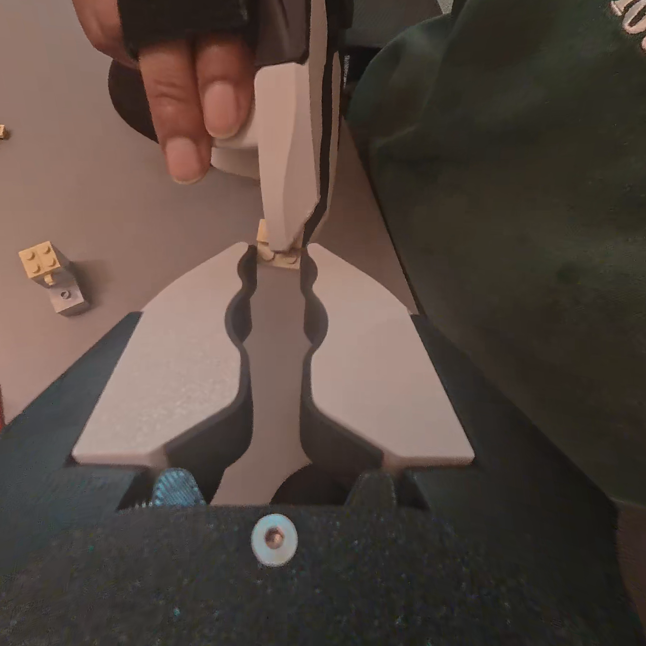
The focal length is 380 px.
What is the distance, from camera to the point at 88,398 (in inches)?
2.72

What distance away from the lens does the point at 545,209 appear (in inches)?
7.96

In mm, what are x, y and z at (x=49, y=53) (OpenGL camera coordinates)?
(-199, 197, -234)

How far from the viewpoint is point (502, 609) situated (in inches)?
2.00

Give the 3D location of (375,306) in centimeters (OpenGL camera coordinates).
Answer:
(1.3, 0.5, -10.0)

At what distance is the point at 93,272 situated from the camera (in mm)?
226

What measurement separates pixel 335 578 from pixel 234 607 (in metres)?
0.012

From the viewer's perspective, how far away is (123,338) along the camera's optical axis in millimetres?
82

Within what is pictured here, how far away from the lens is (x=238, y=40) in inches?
4.03

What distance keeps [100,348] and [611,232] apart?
214 millimetres

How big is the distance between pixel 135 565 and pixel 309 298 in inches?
2.62

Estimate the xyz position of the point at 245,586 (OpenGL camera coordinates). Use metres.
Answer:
(-0.010, -0.030, -0.048)

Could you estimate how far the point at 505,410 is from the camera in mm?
78

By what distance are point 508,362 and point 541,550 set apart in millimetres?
210

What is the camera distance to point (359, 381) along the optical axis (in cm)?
8.0

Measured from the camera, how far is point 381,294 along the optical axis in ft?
0.341
